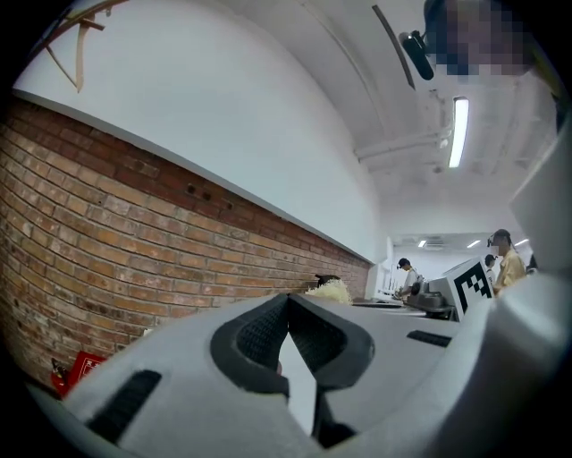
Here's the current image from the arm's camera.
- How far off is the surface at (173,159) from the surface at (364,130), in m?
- Around 2.26 m.
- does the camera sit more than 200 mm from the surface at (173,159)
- Yes.
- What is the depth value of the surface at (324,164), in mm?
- Around 995 mm.
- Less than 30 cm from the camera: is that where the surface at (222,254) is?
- No.
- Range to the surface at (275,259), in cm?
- Around 81 cm.
